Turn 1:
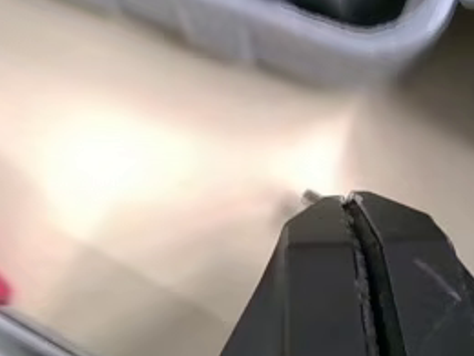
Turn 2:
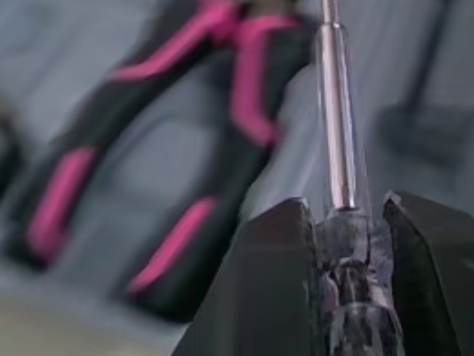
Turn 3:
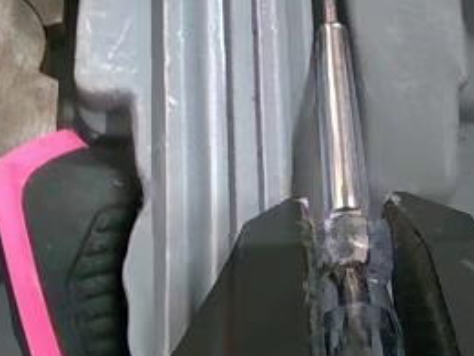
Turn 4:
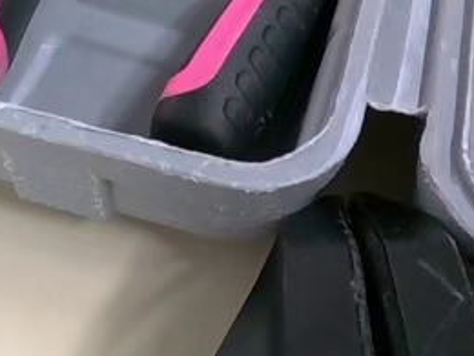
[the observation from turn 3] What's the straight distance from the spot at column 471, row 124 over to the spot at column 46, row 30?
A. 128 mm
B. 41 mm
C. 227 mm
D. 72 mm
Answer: D
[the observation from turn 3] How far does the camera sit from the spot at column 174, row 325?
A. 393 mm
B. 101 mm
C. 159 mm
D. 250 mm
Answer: B
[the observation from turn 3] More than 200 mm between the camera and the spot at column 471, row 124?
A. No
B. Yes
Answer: A
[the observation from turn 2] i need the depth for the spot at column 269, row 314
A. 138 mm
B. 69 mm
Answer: B
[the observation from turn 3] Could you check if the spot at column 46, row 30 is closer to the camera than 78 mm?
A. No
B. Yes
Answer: A
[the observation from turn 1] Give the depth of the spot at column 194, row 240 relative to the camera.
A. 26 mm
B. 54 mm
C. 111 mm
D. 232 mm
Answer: C
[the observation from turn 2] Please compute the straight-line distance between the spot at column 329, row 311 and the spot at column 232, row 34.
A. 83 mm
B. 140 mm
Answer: B
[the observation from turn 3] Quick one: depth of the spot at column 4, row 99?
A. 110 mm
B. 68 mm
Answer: A
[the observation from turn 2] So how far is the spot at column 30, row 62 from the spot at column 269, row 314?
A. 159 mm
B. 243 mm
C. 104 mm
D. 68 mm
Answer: A
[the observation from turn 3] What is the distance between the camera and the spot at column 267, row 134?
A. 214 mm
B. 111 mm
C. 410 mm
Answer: B
